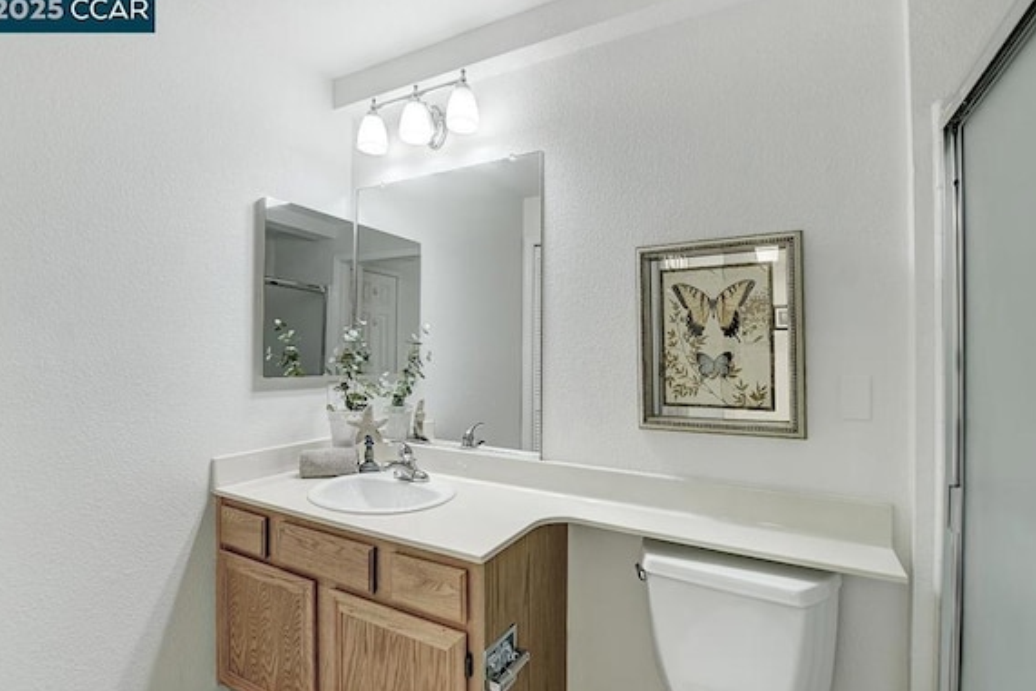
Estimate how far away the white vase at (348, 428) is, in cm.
206.1
